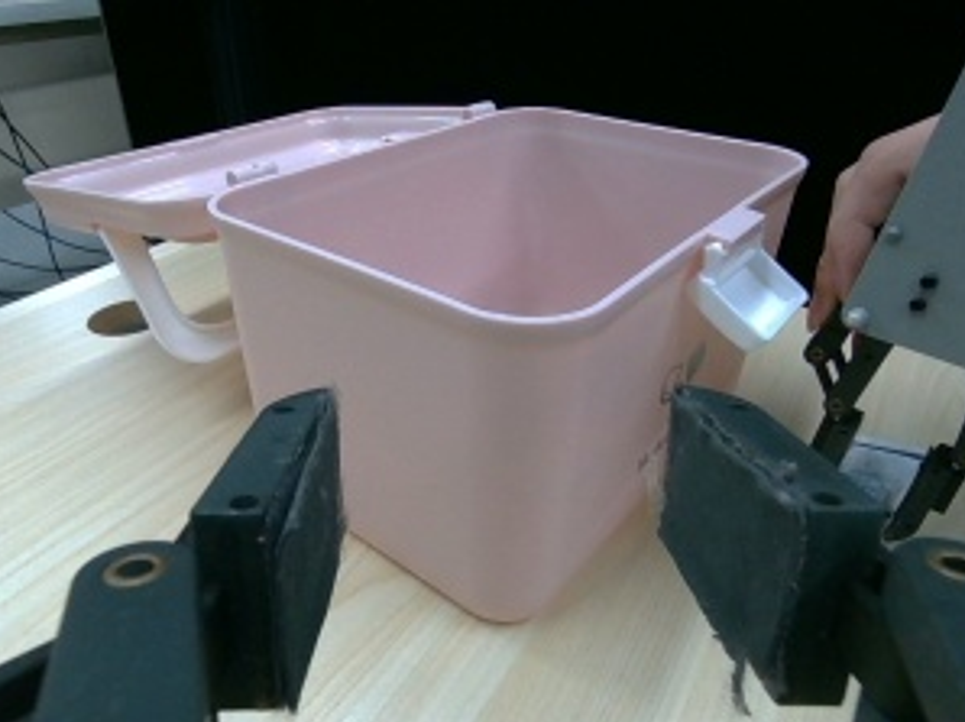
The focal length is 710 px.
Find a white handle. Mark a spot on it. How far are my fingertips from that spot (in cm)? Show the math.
Where the fingertips would meet: pixel (509, 434), depth ≈ 11.4 cm
White handle: pixel (199, 341), depth ≈ 33.8 cm
Ahead = object depth − fingertip depth = 33.8 − 11.4 = 22.4 cm
Right of the fingertips ≈ -13.0 cm
Down from the fingertips ≈ -3.0 cm
Total distance = √(ahead² + right² + down²) = √(22.4² + (-13.0)² + (-3.0)²) = 26.1 cm
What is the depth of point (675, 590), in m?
0.268
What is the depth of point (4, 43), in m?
1.334
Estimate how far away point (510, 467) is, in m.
0.206
